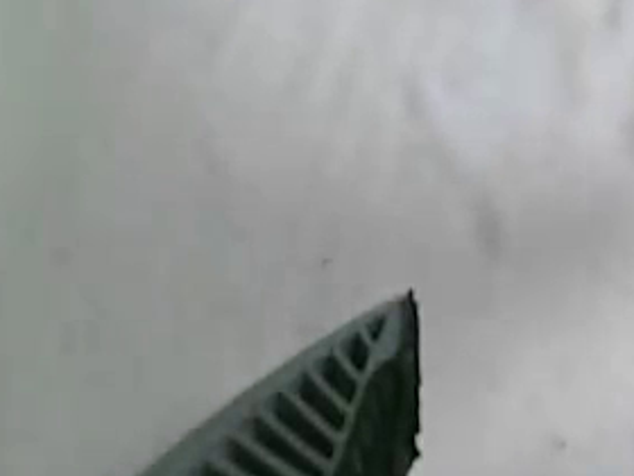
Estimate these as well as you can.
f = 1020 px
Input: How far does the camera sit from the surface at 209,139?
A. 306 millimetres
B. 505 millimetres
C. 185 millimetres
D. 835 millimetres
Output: C
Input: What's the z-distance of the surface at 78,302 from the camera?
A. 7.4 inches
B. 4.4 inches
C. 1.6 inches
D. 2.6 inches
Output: A
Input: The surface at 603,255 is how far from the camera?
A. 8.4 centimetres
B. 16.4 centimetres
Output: B
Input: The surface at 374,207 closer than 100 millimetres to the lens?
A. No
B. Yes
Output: A
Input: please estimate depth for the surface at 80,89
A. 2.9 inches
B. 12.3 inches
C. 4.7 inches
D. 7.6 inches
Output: D
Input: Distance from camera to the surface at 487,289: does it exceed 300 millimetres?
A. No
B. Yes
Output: A
